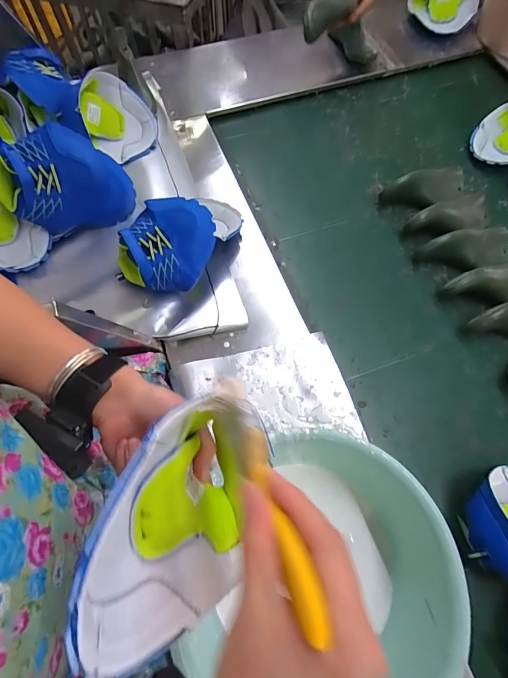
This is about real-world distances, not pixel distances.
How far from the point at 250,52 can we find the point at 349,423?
933 mm

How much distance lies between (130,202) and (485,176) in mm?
774

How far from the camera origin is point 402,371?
2.043 feet

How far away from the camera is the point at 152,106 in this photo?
758 mm

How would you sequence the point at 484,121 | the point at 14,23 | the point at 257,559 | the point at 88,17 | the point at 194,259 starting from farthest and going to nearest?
the point at 88,17 > the point at 484,121 > the point at 14,23 > the point at 194,259 > the point at 257,559

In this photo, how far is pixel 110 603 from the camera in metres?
0.215

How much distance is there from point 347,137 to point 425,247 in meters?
0.362

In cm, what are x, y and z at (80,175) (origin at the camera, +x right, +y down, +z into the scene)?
(-28.1, -26.5, 56.5)

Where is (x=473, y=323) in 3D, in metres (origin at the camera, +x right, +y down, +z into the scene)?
(0.377, -0.026, 0.616)

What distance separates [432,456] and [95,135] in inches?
33.96

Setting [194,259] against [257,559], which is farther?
[194,259]

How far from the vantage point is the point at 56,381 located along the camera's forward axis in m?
0.292

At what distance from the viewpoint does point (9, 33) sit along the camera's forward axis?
66.5 cm

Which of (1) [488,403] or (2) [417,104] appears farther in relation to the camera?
(2) [417,104]

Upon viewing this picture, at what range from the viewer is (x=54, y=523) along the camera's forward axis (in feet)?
0.741

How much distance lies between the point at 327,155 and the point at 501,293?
467mm

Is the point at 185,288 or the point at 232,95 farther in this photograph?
the point at 232,95

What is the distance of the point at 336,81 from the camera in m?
0.886

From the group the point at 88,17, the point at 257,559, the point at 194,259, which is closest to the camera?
the point at 257,559

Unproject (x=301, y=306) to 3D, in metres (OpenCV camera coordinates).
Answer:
(0.086, -0.059, 0.643)

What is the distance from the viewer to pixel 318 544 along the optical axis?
0.574 ft

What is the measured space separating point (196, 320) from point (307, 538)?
43.8 centimetres

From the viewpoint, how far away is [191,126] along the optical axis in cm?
80.4
